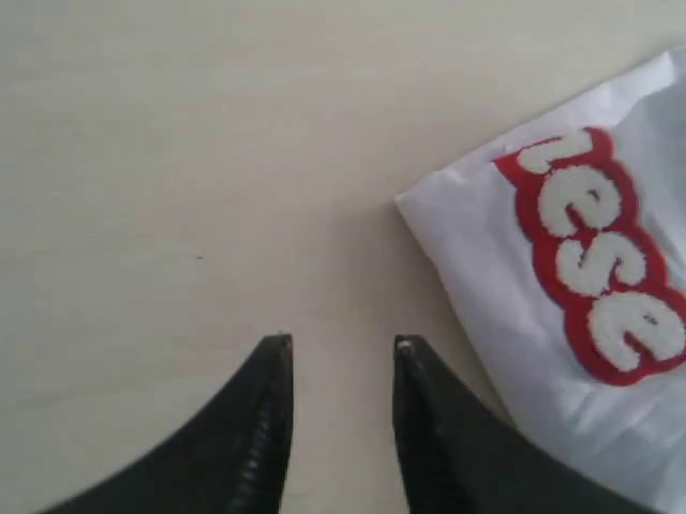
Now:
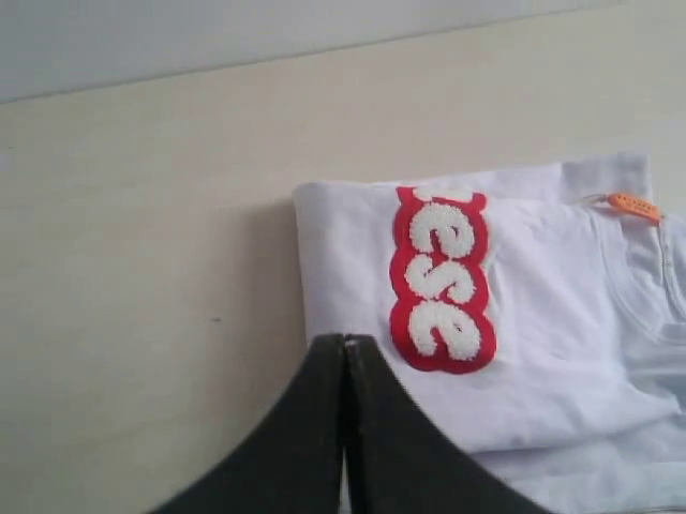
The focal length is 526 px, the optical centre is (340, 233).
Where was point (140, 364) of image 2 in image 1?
[99, 308]
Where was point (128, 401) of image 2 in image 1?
[82, 352]
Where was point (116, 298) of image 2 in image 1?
[67, 220]
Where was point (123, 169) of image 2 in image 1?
[78, 47]
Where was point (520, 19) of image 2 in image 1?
out of view
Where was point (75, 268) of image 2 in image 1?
[13, 176]
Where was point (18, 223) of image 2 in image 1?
out of view
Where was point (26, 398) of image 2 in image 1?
out of view
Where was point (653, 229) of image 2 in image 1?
out of view
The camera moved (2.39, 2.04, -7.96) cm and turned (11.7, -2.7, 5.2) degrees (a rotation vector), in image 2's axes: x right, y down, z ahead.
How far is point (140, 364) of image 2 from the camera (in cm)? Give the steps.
Same point in image 1: (99, 308)
Lens distortion: small
With the camera's turn undone = (99, 308) rotated by (-11.7, 2.7, -5.2) degrees = (129, 441)
Disparity in y = 441 − 364 = 77 px
Pixels from centre = 441 − 233 = 208 px
Depth = (focal length × move down − pixels from centre × move ahead) ÷ disparity = (526 × 2.04 − 208 × (-7.96)) ÷ 77 = (1073.04 − (-1655.68)) ÷ 77 = 2728.72 ÷ 77 = 35.4 cm
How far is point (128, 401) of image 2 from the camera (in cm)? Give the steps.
Same point in image 1: (82, 352)
Lens distortion: small
With the camera's turn undone = (82, 352) rotated by (-11.7, 2.7, -5.2) degrees = (112, 492)
Disparity in y = 492 − 401 = 91 px
Pixels from centre = 492 − 233 = 259 px
Depth = (focal length × move down − pixels from centre × move ahead) ÷ disparity = (526 × 2.04 − 259 × (-7.96)) ÷ 91 = (1073.04 − (-2061.64)) ÷ 91 = 3134.68 ÷ 91 = 34.4 cm
